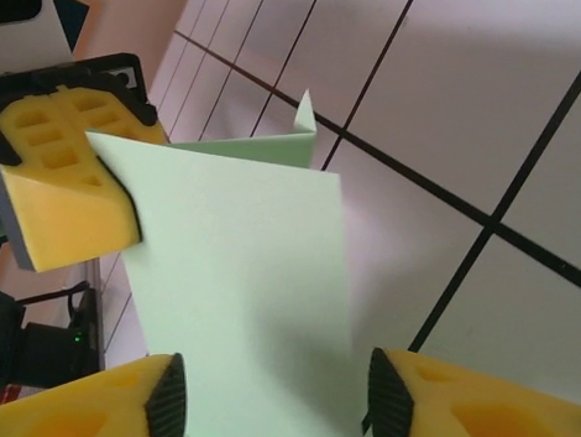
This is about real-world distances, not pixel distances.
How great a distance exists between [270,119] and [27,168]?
0.193 metres

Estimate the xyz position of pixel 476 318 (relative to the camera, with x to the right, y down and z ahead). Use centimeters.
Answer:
(5.4, 2.9, 14.6)

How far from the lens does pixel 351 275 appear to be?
0.199 metres

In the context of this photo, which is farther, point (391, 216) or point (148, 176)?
point (391, 216)

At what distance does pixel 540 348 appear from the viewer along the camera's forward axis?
12.8 centimetres

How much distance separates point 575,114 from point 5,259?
0.818 m

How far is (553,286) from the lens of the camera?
0.426 ft

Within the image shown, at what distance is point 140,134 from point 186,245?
0.053 metres

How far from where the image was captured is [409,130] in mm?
193

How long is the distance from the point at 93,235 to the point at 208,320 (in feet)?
0.137

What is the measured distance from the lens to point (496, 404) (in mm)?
72

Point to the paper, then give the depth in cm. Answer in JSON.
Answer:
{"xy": [244, 255], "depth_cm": 9.9}

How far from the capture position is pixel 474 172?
0.529ft

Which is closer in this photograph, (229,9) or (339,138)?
(339,138)

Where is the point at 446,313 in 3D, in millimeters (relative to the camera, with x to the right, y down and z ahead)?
(49, 29, 155)

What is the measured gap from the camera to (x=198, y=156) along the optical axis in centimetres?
9.8

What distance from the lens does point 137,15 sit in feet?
2.167

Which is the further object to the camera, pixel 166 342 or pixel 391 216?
pixel 391 216
